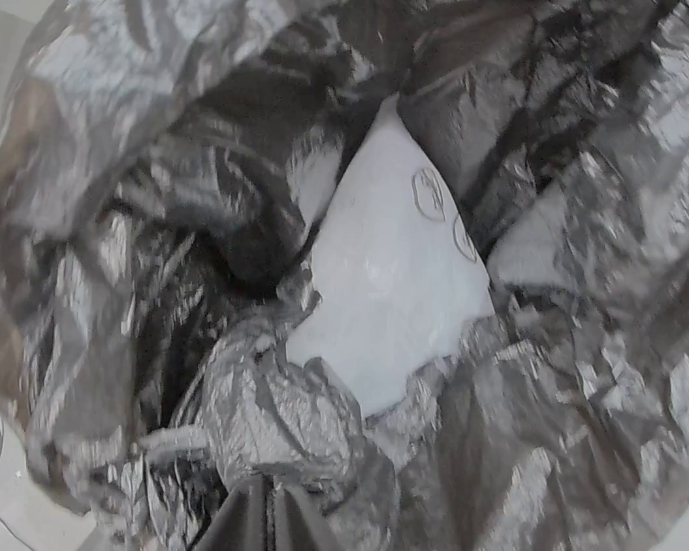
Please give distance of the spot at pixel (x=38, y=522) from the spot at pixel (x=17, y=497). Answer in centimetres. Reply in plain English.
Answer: As the crow flies, the spot at pixel (x=38, y=522) to the spot at pixel (x=17, y=497) is 7.8 cm.
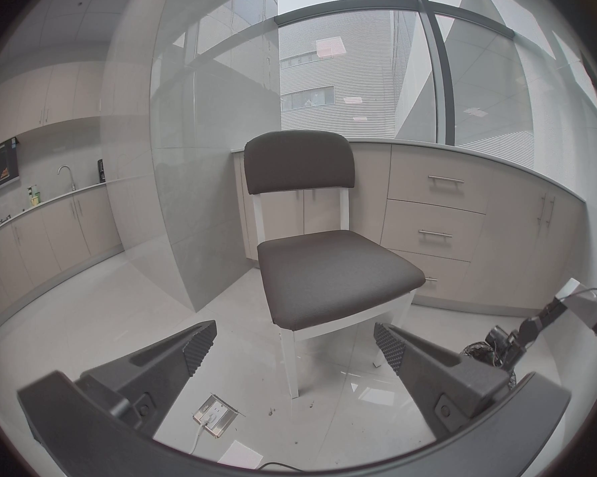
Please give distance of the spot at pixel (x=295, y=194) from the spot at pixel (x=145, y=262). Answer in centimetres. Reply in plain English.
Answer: As the crow flies, the spot at pixel (x=295, y=194) to the spot at pixel (x=145, y=262) is 107.0 cm.
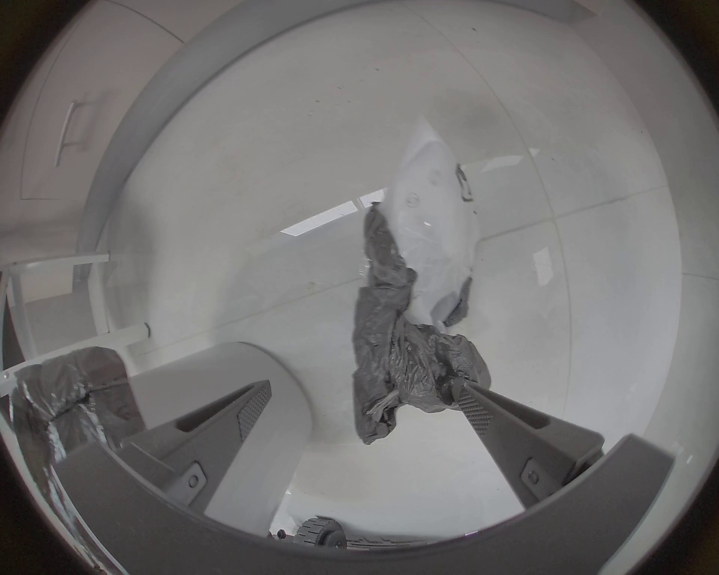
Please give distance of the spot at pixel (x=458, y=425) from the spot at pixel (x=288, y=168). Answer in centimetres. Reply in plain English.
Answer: As the crow flies, the spot at pixel (x=458, y=425) to the spot at pixel (x=288, y=168) is 35.8 cm.
